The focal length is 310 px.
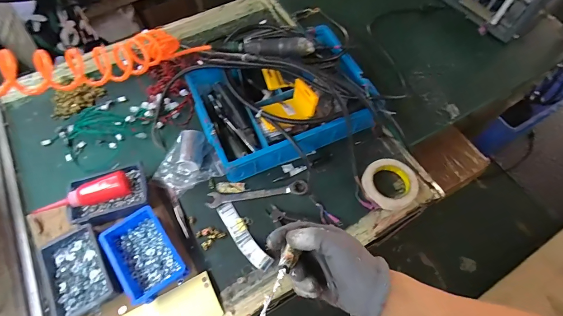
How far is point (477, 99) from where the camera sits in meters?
1.061

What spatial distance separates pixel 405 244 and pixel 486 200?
1.602 ft

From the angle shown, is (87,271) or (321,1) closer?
(87,271)

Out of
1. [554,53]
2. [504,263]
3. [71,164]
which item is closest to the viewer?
[71,164]

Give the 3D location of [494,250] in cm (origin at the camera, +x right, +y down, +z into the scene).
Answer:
(102.6, 44.8, 149.5)

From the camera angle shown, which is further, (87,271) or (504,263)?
(504,263)

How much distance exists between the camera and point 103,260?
53.5cm

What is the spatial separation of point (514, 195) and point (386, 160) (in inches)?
46.61

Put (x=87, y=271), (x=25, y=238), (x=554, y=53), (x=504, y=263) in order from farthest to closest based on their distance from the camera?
1. (x=504, y=263)
2. (x=554, y=53)
3. (x=25, y=238)
4. (x=87, y=271)

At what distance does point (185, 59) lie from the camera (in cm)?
77.6

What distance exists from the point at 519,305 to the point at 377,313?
145.4 cm

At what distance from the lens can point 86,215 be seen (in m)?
0.577

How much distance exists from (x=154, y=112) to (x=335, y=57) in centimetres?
42.8

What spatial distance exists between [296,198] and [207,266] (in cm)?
21.5

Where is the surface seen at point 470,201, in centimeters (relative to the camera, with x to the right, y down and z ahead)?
(94.3, 21.6, 154.8)

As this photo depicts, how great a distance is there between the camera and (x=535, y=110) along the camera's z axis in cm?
143.9

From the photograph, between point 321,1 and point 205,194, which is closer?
point 205,194

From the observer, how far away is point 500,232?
58.20 inches

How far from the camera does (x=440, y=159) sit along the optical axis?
1.091 m

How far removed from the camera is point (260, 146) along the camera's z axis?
0.681 metres

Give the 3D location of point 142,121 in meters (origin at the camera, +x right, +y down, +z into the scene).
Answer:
(-0.321, -0.084, 0.715)

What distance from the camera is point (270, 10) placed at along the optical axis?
3.034 feet

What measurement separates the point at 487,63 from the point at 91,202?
1.105 meters
